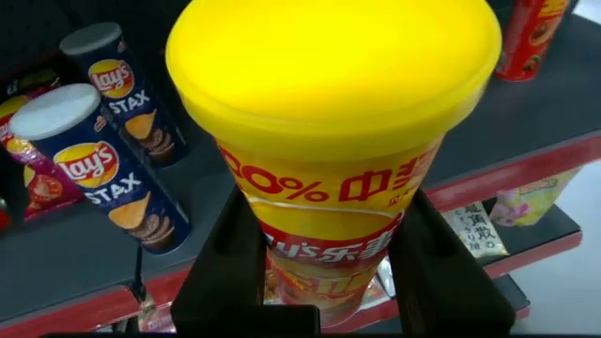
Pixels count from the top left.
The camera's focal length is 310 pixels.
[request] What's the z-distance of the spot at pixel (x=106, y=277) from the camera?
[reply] 15.2in.
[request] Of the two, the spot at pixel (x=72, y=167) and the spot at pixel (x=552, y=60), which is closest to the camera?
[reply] The spot at pixel (x=72, y=167).
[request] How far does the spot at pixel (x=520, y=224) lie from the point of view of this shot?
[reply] 30.8in.
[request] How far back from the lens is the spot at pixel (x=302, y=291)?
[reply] 4.4in.
